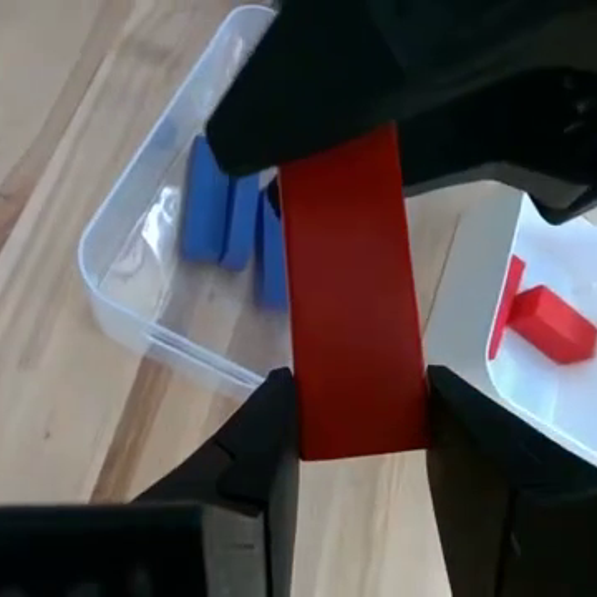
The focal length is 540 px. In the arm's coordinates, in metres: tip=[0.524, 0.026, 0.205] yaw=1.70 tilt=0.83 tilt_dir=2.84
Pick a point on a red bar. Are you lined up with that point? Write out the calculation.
Red bar: at (344, 315)
Going straight down, the gripper lands at: (358, 391)
Error right in the picture ≈ -0.009 m
Error up in the picture ≈ 0.011 m
Picture right, in the arm's axes = (cos(yaw), sin(yaw)) = (cos(1.70), sin(1.70)) = (-0.129, 0.992)
Picture up, in the arm's axes = (-sin(yaw), cos(yaw)) = (-0.992, -0.129)
Move = error right × picture right + error up × picture up = -0.009 × (-0.129, 0.992) + 0.011 × (-0.992, -0.129) = (-0.010, -0.010) m
Goal = tip + move = (0.524, 0.026) + (-0.010, -0.010) = (0.514, 0.016) m
Length of the move = √((-0.010)² + (-0.010)²) = 0.014 m
Lined up (within 0.02 m)? 0.014 < 0.02, so yes
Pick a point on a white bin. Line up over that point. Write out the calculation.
White bin: at (594, 407)
Going straight down, the gripper lands at: (358, 391)
Error right in the picture ≈ 0.290 m
Error up in the picture ≈ 0.046 m, after correcting for the viewing angle (in raw pixels, the point is below the landing spot)
Picture right, in the arm's axes = (cos(yaw), sin(yaw)) = (cos(1.70), sin(1.70)) = (-0.129, 0.992)
Picture up, in the arm's axes = (-sin(yaw), cos(yaw)) = (-0.992, -0.129)
Move = error right × picture right + error up × picture up = 0.290 × (-0.129, 0.992) + 0.046 × (-0.992, -0.129) = (-0.083, 0.282) m
Goal = tip + move = (0.524, 0.026) + (-0.083, 0.282) = (0.441, 0.308) m
Length of the move = √((-0.083)² + 0.282²) = 0.294 m
Lined up before moving (within 0.02 m)? 0.294 ≥ 0.02, so no
